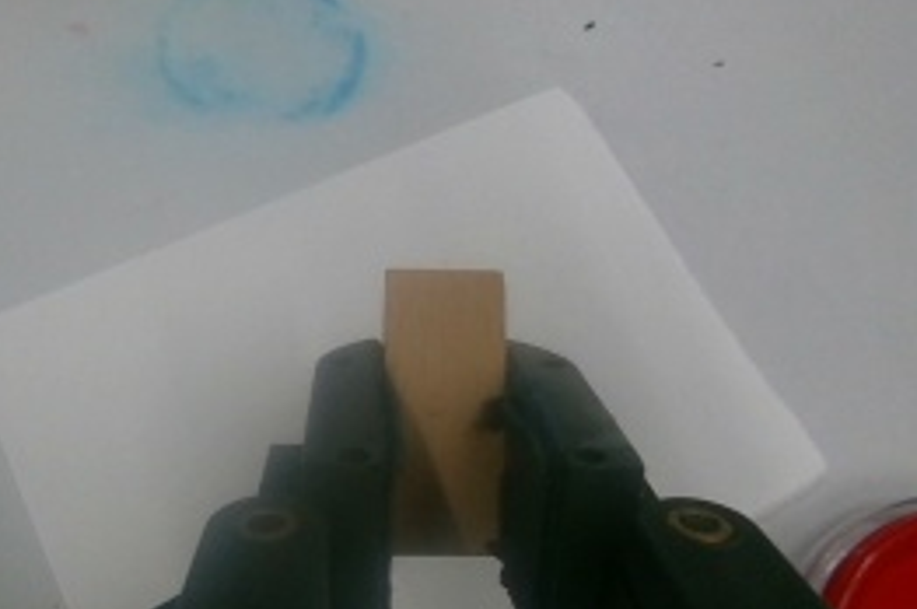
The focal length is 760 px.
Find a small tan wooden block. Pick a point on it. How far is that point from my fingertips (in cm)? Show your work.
Where the fingertips would meet: at (437, 428), depth ≈ 11.2 cm
Small tan wooden block: at (442, 306), depth ≈ 9.4 cm
Forward = object depth - fingertip depth = 9.4 - 11.2 = -1.8 cm
Right of the fingertips ≈ -0.1 cm
Down from the fingertips ≈ -1.6 cm
Total distance = √(forward² + right² + down²) = √((-1.8)² + (-0.1)² + (-1.6)²) = 2.4 cm
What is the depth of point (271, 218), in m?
0.165
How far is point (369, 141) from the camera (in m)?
0.173
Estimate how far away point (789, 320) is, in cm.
16.9
